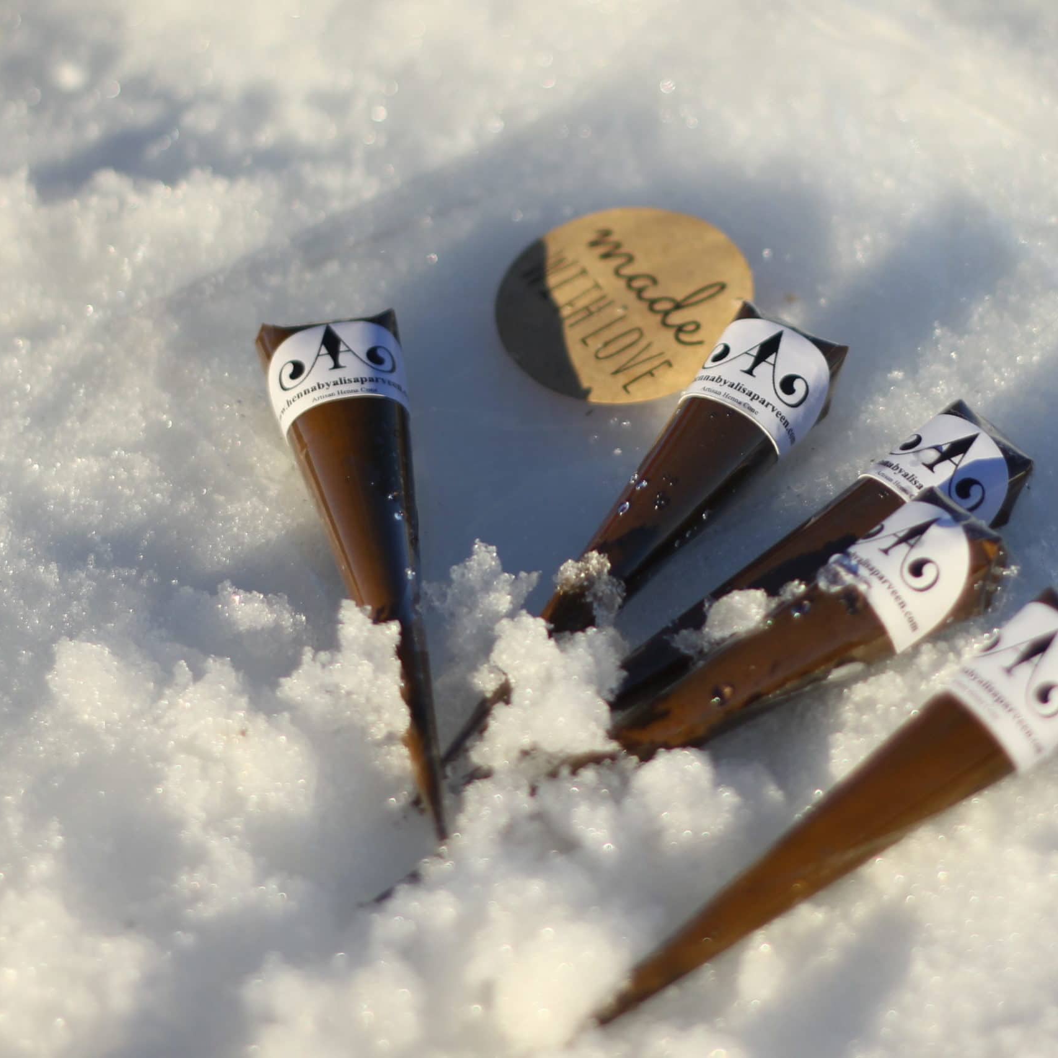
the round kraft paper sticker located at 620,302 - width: 4.4 cm
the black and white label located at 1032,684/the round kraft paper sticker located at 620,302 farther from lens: the round kraft paper sticker
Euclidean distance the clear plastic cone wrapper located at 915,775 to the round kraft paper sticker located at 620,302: 15.3 cm
